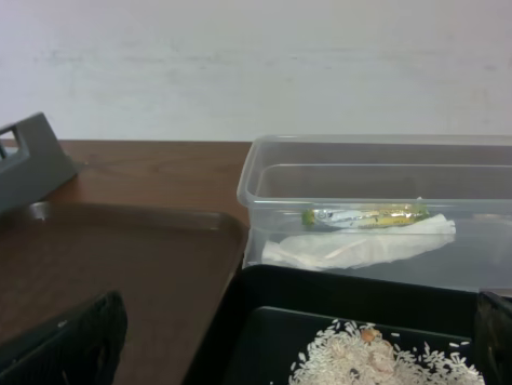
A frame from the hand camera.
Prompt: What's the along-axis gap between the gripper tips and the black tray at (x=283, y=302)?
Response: approximately 16.4 cm

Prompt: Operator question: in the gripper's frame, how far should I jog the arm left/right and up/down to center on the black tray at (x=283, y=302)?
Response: left 1.0 cm, then down 13.9 cm

